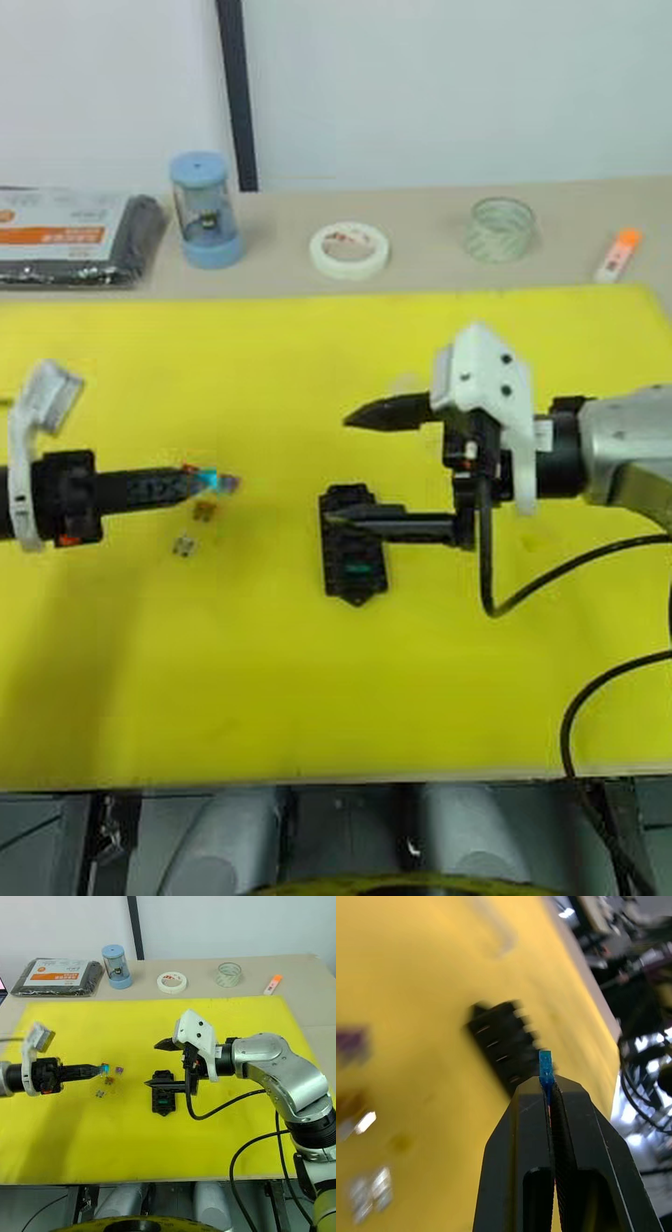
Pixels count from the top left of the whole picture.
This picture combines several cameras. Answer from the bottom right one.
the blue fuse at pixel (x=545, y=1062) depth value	4.0 in
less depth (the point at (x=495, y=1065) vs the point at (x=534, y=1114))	The point at (x=534, y=1114)
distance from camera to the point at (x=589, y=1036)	17.5 in
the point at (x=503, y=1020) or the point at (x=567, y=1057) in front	The point at (x=503, y=1020)
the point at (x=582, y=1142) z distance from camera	2.5 in
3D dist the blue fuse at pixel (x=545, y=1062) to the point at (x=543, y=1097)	1.1 in
